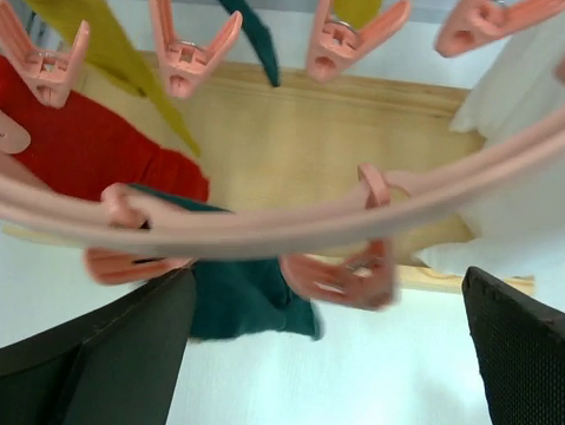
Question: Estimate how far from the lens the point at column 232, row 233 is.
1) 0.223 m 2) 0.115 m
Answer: 2

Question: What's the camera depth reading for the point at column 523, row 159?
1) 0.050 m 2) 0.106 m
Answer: 2

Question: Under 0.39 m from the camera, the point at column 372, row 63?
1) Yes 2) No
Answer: 2

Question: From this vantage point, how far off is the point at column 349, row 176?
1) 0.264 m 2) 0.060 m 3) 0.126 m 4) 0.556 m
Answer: 4

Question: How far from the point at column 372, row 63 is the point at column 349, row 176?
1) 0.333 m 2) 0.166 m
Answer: 2

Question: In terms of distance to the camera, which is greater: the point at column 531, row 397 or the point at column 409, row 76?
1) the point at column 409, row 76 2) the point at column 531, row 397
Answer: 1

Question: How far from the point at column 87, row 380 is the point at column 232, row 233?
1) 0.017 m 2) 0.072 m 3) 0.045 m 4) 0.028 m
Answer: 3

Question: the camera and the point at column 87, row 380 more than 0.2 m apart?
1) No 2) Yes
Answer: 1

